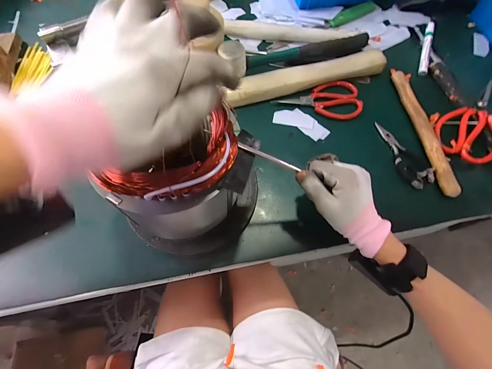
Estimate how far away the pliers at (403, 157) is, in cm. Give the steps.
Opposite edges: (374, 126), (435, 178)
Physical size parallel to the image plane ≈ 13.3 cm
Apparent size = √((435 − 374)² + (178 − 126)²) = 80 px
Focal length ≈ 250 px
Depth = focal length × physical size ÷ apparent size = 250 × 13.3 ÷ 80 = 41.6 cm
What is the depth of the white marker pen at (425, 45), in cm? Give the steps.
Opposite edges: (430, 20), (422, 75)
Physical size parallel to the image plane ≈ 11.0 cm
Apparent size = √((430 − 422)² + (75 − 20)²) = 56 px
Depth = focal length × physical size ÷ apparent size = 250 × 11.0 ÷ 56 = 49.1 cm
